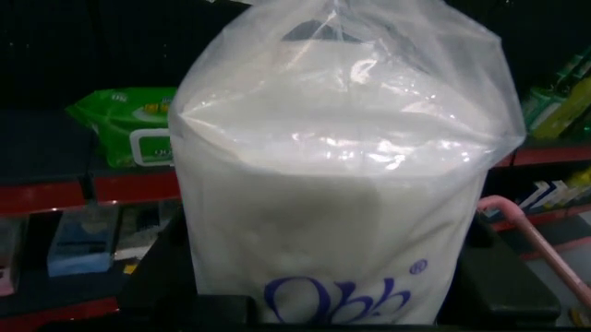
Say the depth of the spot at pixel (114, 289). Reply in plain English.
Around 655 mm.
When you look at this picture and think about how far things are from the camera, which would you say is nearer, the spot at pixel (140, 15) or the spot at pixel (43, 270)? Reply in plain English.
It's the spot at pixel (140, 15).
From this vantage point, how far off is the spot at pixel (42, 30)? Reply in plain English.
489 mm.
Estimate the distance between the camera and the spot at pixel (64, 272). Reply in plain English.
The depth is 647 mm.
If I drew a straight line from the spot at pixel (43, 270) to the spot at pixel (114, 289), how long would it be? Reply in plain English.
It comes to 150 mm.
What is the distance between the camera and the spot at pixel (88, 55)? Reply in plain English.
That's 533 mm.
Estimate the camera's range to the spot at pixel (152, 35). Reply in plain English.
540 mm or so.
